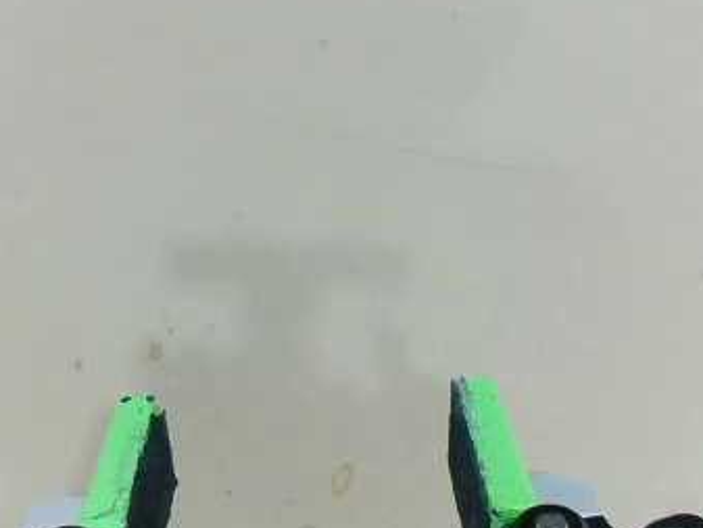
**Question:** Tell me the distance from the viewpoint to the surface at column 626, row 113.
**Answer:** Roughly 11.0 inches

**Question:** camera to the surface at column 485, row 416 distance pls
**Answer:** Roughly 5.1 inches

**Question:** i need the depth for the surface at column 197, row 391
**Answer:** Roughly 9.7 inches

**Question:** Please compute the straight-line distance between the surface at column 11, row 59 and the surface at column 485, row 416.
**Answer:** Roughly 8.0 inches

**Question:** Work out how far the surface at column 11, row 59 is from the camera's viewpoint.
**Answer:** Roughly 9.4 inches

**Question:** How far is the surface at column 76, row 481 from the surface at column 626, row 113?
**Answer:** Roughly 9.6 inches

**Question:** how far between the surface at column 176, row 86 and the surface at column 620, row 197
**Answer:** Roughly 6.7 inches

